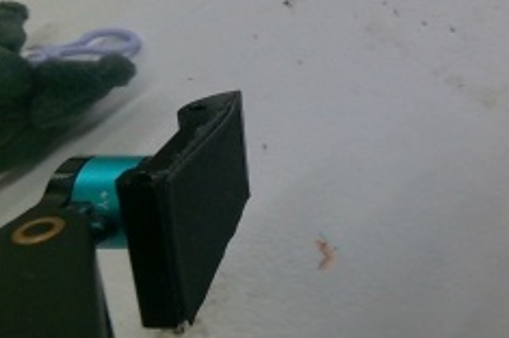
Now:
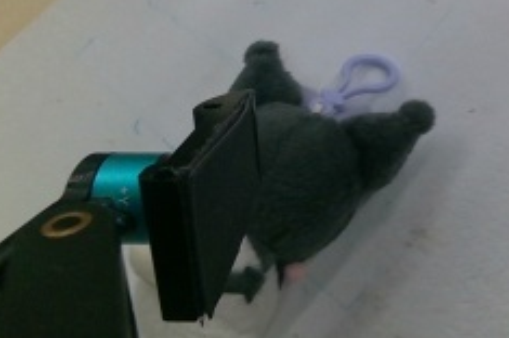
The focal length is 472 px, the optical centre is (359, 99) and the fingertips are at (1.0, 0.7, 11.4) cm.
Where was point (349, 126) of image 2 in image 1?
[38, 66]
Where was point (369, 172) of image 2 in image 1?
[34, 104]
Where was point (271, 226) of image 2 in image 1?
out of view
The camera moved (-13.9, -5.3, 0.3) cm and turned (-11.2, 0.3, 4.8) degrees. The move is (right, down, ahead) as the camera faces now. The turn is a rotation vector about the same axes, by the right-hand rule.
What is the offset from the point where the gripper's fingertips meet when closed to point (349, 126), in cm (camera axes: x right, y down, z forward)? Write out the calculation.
Same point in image 1: (38, 66)
Lens distortion: small
With the camera's turn undone = (38, 66) rotated by (11.2, -0.3, -4.8) degrees = (20, -1)
Disparity in x = 20 - 349 = -329 px
Pixels from centre = 20 - 359 = -339 px
Depth = (focal length × move right - pixels from centre × move ahead) / disparity = (472 × (-13.9) - (-339) × 0.3) / (-329) = (-6560.8 - (-101.7)) / (-329) = -6459.1 / (-329) = 19.6 cm
Right of the camera = (x - centre x) × depth / focal length = (349 - 359) × 19.6 / 472 = -0.4 cm
Down from the camera = (y - centre y) × depth / focal length = (126 - 99) × 19.6 / 472 = 1.1 cm
Offset = (right, down, depth) - fingertips = (-0.4, 1.1, 19.6) - (1.0, 0.7, 11.4) = (-1.4, 0.4, 8.2) cm
Between the fingers? no
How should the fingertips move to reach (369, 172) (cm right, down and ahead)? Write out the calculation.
Same point in image 1: (34, 104)
Lens distortion: small
With the camera's turn undone = (34, 104) rotated by (11.2, -0.3, -4.8) degrees = (24, 39)
Disparity in x = 24 - 369 = -345 px
Pixels from centre = 24 - 359 = -335 px
Depth = (focal length × move right - pixels from centre × move ahead) / disparity = (472 × (-13.9) - (-335) × 0.3) / (-345) = (-6560.8 - (-100.5)) / (-345) = -6460.3 / (-345) = 18.7 cm
Right of the camera = (x - centre x) × depth / focal length = (369 - 359) × 18.7 / 472 = 0.4 cm
Down from the camera = (y - centre y) × depth / focal length = (172 - 99) × 18.7 / 472 = 2.9 cm
Offset = (right, down, depth) - fingertips = (0.4, 2.9, 18.7) - (1.0, 0.7, 11.4) = (-0.6, 2.2, 7.3) cm
Between the fingers? no
